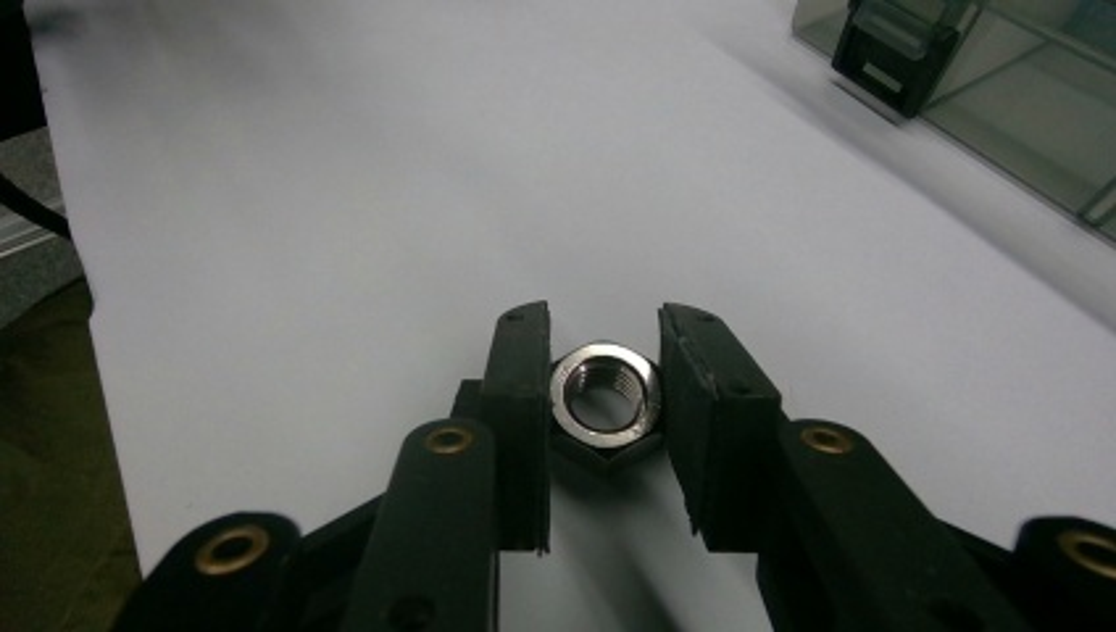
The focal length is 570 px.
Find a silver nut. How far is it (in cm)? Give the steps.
Location: (601, 367)
Endpoints: (605, 343), (605, 446)
Apparent span = 446 − 343 = 103 px
True span ≈ 1.7 cm
Depth = focal length × true span ÷ apparent span = 570 × 1.7 ÷ 103 = 9.4 cm
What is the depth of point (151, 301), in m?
0.13
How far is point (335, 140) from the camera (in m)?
0.16
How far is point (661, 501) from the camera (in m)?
0.10
